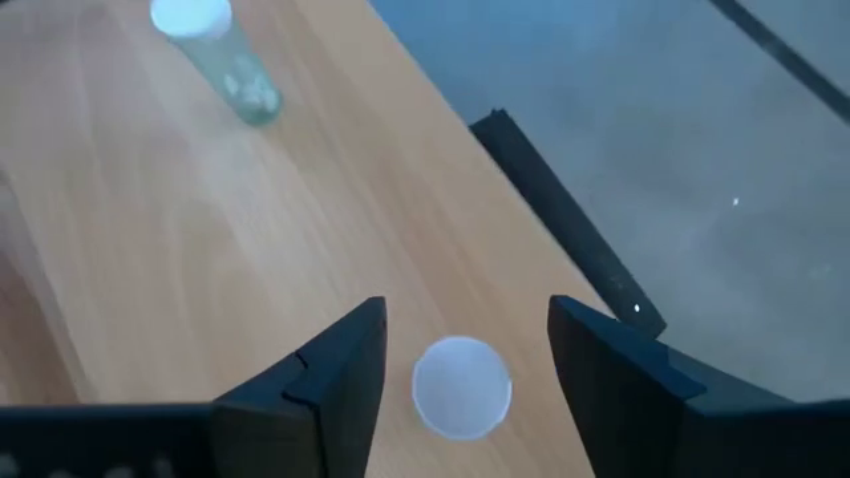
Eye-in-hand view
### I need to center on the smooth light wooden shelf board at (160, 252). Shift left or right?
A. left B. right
A

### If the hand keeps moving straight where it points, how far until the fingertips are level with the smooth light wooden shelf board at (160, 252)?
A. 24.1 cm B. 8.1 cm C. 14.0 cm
B

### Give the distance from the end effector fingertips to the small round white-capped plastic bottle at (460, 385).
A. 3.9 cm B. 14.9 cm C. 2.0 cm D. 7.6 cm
C

